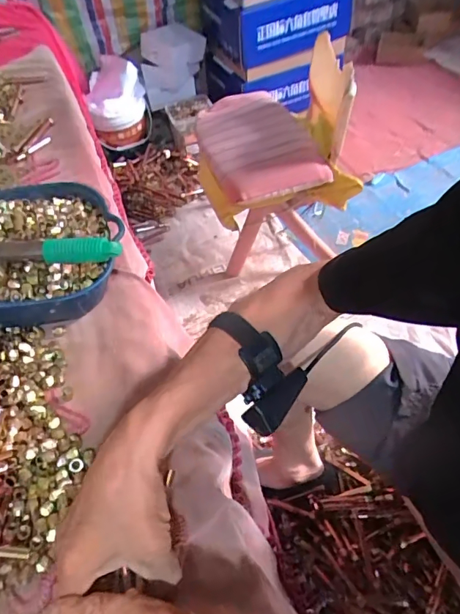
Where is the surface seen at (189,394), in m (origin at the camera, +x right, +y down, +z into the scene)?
(-0.032, 0.068, 0.349)

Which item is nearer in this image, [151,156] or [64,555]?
[64,555]

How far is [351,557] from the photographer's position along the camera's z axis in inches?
27.43

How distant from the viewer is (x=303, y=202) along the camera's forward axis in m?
1.083

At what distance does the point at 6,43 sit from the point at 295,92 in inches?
37.03

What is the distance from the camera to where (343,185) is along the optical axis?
0.979 metres

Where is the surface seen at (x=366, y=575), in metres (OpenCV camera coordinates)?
(0.209, 0.411, 0.688)

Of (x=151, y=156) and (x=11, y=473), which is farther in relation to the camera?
(x=151, y=156)

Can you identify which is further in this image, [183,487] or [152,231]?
[152,231]

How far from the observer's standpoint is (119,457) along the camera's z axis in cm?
31.7

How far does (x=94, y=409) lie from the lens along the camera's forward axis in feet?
1.674

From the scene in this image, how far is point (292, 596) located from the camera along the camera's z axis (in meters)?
0.692

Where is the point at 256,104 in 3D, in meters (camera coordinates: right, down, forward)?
(0.068, -0.530, 1.176)

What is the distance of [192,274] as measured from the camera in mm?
1266

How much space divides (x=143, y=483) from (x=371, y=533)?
598 mm

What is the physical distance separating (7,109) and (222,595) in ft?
3.157

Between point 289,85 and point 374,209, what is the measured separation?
1.857 ft

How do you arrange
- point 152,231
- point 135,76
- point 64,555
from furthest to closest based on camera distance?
point 135,76 → point 152,231 → point 64,555

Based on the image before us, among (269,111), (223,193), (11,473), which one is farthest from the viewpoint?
(269,111)

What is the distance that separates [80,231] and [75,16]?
1162 mm

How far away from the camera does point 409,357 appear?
0.512 meters

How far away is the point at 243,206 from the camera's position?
103.6 centimetres

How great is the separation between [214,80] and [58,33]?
574 mm
